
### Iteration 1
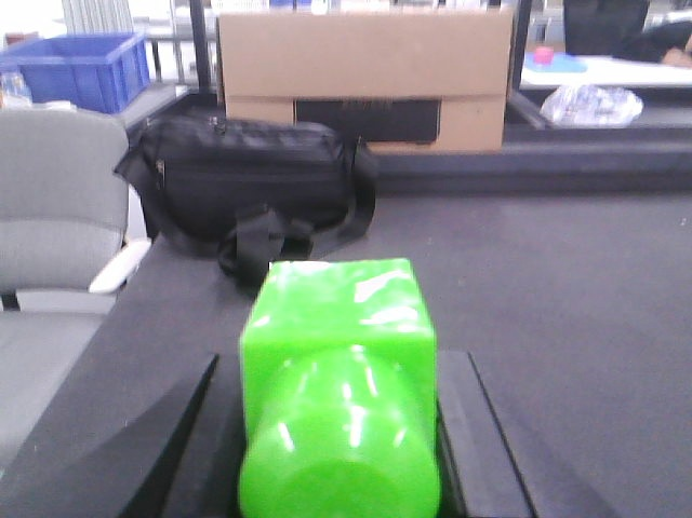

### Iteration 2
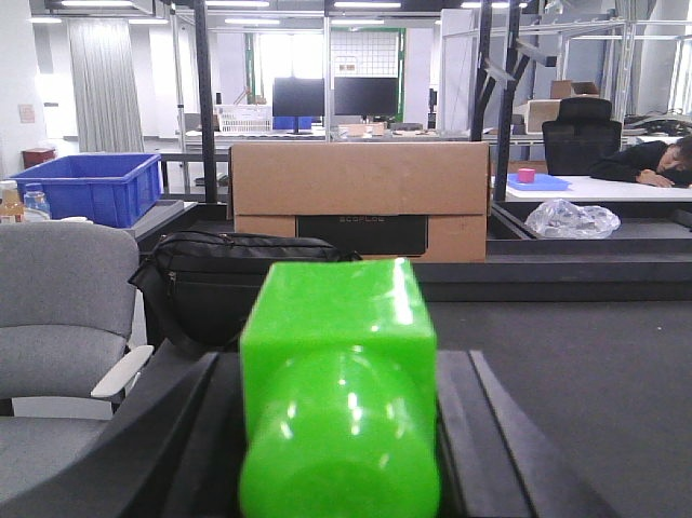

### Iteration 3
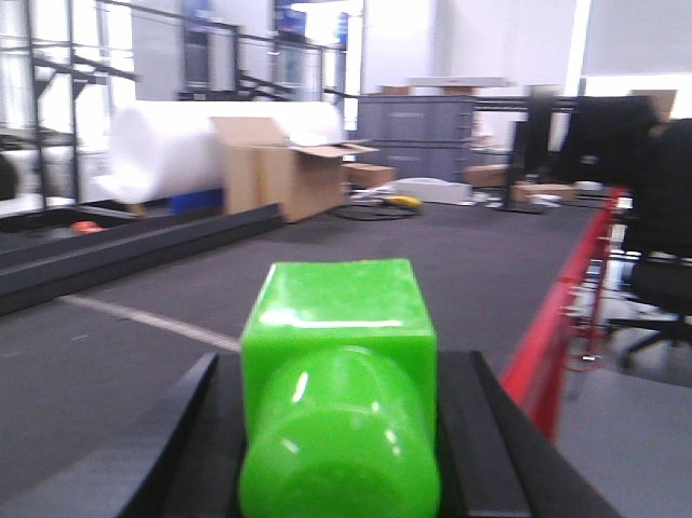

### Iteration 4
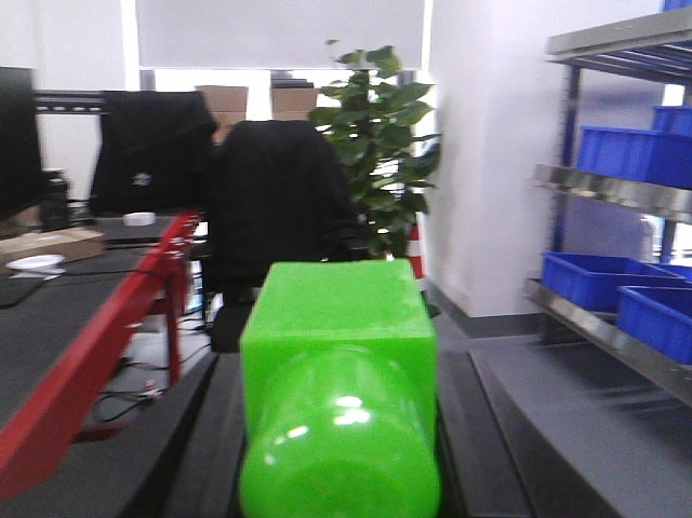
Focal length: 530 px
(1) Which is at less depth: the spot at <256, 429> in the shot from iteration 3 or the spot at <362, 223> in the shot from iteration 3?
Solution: the spot at <256, 429> in the shot from iteration 3
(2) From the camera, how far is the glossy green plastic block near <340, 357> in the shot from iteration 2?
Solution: 8.0 cm
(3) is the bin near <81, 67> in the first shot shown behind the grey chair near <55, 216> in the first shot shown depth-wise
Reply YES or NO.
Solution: YES
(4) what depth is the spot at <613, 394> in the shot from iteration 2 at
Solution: 68.2 cm
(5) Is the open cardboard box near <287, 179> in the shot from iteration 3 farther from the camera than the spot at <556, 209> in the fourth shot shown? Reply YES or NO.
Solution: NO
